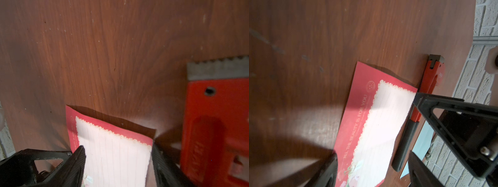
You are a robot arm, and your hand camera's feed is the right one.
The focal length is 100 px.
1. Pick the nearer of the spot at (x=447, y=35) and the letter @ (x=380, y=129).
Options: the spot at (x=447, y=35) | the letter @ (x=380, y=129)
the letter @ (x=380, y=129)
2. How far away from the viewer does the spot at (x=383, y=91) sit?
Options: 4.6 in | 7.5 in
4.6 in
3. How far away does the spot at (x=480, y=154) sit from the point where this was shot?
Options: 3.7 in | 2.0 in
3.7 in
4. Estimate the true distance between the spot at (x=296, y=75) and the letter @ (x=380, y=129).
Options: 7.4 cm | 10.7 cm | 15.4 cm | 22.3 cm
10.7 cm
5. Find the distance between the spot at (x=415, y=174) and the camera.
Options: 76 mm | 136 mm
76 mm
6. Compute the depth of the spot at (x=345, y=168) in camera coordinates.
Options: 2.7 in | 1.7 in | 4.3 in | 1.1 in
4.3 in
